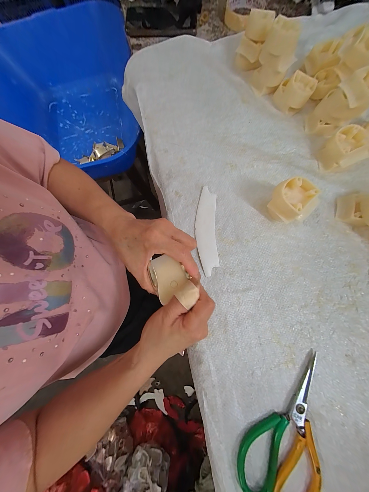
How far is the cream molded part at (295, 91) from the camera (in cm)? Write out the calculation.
Opposite edges: (306, 74), (281, 111)
Physical span ≈ 8.5 cm
Span in pixels = √((306 - 281)² + (111 - 74)²) = 45 px
Focal length ≈ 160 px
Depth = focal length · physical span / span in pixels = 160 · 8.5 / 45 = 30.2 cm
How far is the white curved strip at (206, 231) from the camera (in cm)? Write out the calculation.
Opposite edges: (204, 186), (208, 276)
Physical span ≈ 15.9 cm
Span in pixels = √((208 - 204)² + (276 - 186)²) = 90 px
Depth = focal length · physical span / span in pixels = 160 · 15.9 / 90 = 28.3 cm
